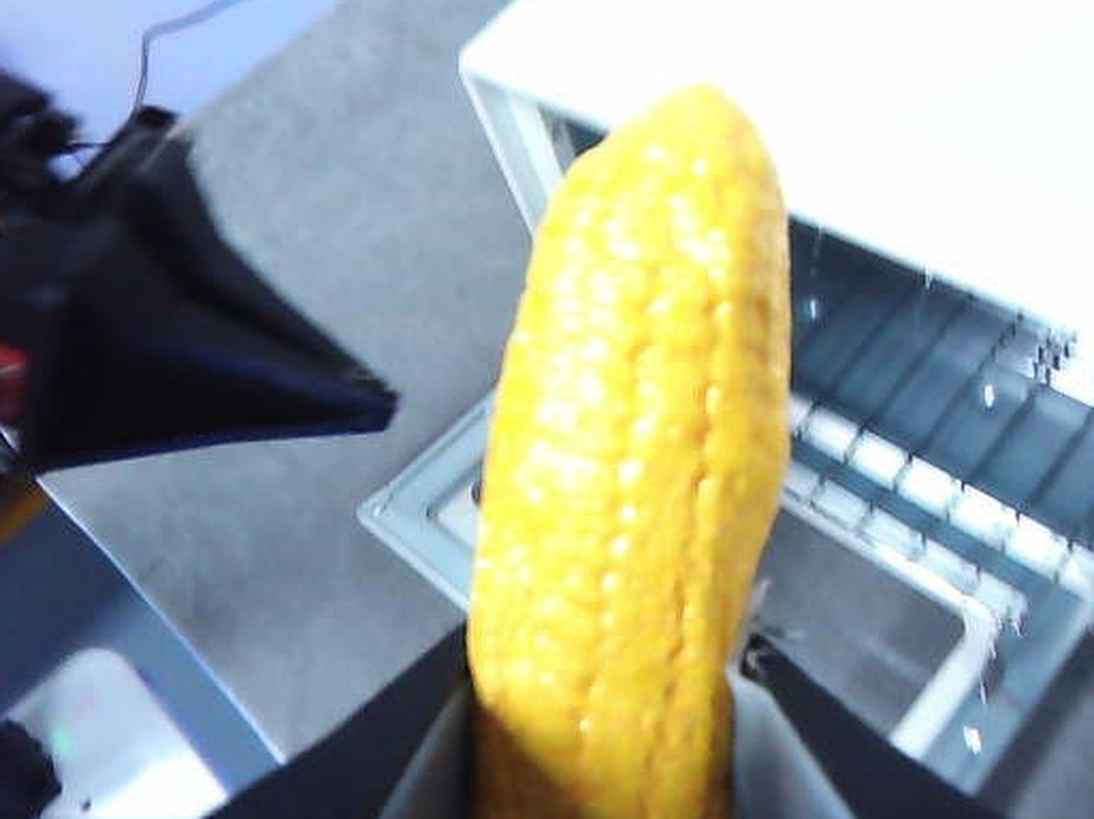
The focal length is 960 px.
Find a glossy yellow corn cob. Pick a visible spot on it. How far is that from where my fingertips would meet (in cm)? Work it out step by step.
Where the fingertips would meet: at (604, 647), depth: about 13.4 cm
Glossy yellow corn cob: at (632, 508), depth: about 10.0 cm
Forward = object depth - fingertip depth = 10.0 - 13.4 = -3.4 cm
Right of the fingertips: about 0.3 cm
Down from the fingertips: about -2.1 cm
Total distance = sqrt(forward^2 + right^2 + down^2) = sqrt((-3.4)^2 + 0.3^2 + (-2.1)^2) = 4.0 cm
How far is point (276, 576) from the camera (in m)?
0.525
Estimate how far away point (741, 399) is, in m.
0.103
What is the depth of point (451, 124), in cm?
69.9
